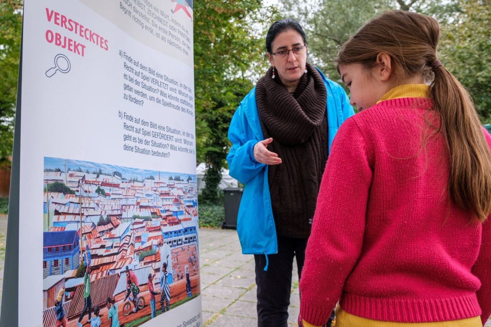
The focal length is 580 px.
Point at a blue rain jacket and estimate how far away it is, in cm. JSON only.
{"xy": [257, 173], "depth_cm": 229.7}
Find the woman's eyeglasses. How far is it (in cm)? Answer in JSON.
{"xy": [288, 51], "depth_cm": 235.1}
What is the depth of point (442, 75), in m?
1.632
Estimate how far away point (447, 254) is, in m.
1.563
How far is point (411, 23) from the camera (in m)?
1.663
